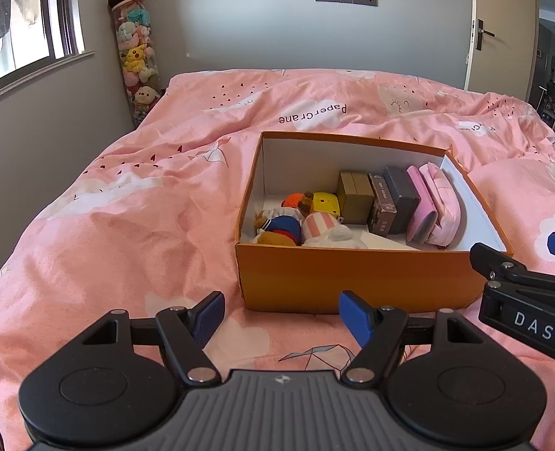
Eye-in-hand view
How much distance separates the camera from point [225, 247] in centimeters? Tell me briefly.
Measured from the camera, point [225, 247] is 35 centimetres away.

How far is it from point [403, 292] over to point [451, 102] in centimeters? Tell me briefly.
In the real scene, point [403, 292] and point [451, 102] are separated by 74 centimetres, point to point.

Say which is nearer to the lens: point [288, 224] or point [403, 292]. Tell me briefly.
Checking point [288, 224] against point [403, 292], the one with less depth is point [403, 292].

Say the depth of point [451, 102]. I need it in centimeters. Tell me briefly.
From the viewpoint of this photo, point [451, 102] is 66 centimetres away.

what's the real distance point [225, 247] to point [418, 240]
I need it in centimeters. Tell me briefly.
The real-world distance between point [225, 247] and point [418, 240] is approximately 27 centimetres.

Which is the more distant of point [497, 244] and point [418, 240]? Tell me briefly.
Comparing how far point [497, 244] and point [418, 240] are from the camera, the farther is point [418, 240].

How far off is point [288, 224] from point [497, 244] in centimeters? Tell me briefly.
Point [497, 244] and point [288, 224] are 26 centimetres apart.

